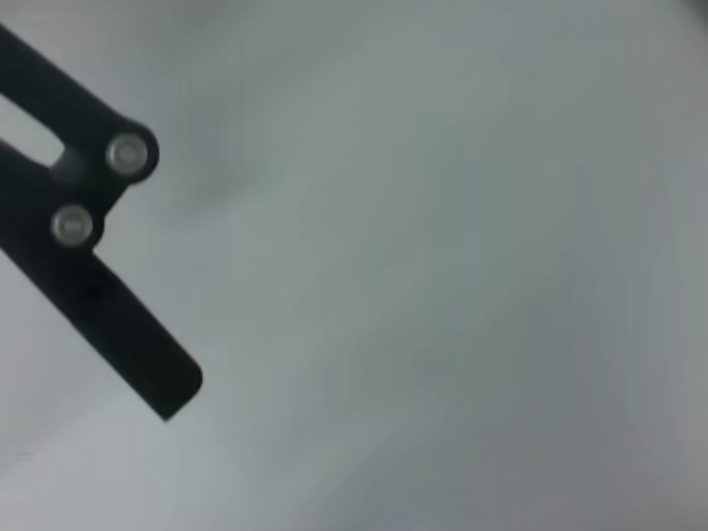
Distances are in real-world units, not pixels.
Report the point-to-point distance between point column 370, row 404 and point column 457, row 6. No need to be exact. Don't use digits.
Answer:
Eight centimetres
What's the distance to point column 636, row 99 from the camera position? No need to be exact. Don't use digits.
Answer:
Twenty-two centimetres
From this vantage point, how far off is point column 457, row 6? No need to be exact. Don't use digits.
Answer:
Twenty-three centimetres
